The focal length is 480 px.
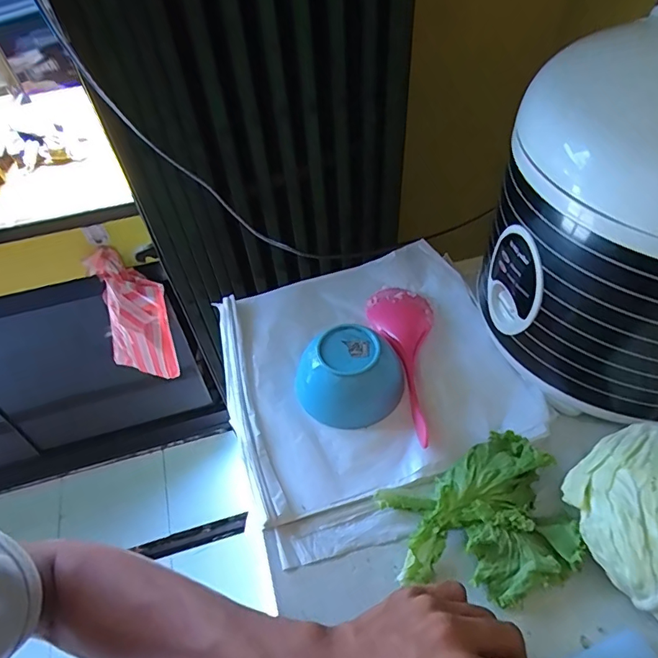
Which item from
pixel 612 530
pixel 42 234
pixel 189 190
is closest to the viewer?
pixel 612 530

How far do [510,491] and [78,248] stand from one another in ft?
2.90

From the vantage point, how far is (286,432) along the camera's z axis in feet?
1.41

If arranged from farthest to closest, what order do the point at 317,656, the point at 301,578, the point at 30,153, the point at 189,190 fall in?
the point at 30,153 → the point at 189,190 → the point at 301,578 → the point at 317,656

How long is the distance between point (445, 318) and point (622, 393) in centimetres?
18.6

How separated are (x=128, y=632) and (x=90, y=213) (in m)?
0.78

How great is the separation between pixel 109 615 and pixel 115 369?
57.68 inches

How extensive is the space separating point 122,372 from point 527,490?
155.1 cm

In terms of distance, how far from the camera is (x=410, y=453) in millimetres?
410

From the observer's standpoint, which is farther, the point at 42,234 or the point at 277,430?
the point at 42,234

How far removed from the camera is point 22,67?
1890 mm

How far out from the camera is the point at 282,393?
45.7 centimetres

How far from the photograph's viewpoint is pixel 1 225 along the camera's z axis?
2.868 feet

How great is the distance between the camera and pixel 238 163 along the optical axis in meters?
0.56

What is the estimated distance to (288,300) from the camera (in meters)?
0.53

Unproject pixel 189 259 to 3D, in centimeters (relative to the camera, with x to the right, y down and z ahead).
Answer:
(-18.4, -9.1, 63.5)

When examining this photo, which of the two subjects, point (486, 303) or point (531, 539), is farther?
point (486, 303)

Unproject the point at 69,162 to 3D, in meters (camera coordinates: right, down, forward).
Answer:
(-0.542, -0.347, 1.007)

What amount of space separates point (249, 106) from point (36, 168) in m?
0.72

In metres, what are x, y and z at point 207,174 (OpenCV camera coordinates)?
(-0.149, -0.190, 0.590)

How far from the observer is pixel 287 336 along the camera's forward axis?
0.50 metres

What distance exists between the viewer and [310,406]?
44.0 centimetres

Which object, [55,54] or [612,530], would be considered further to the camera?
[55,54]
